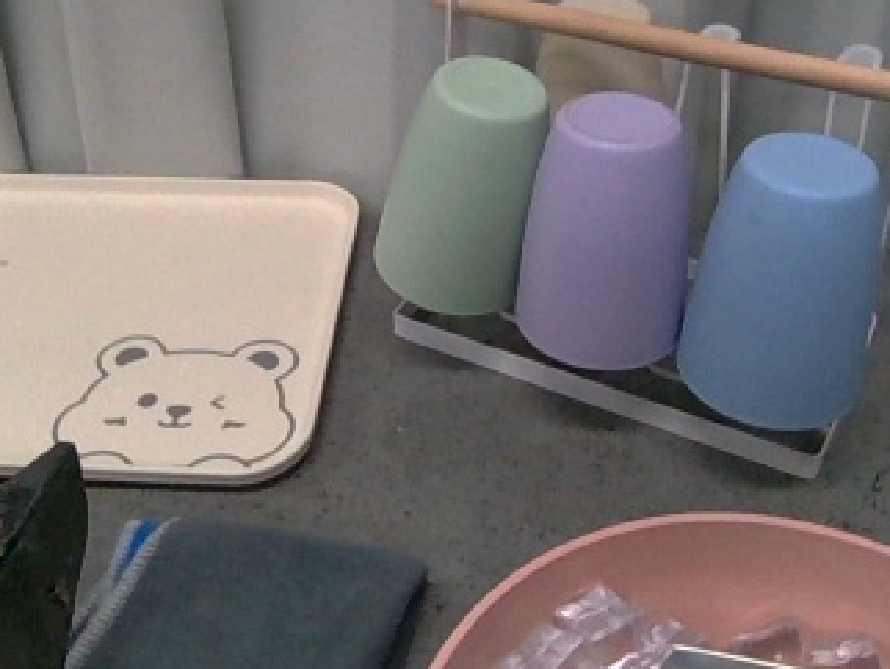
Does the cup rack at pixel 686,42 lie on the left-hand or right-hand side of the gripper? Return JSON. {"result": "right"}
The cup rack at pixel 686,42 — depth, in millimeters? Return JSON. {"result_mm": 516}
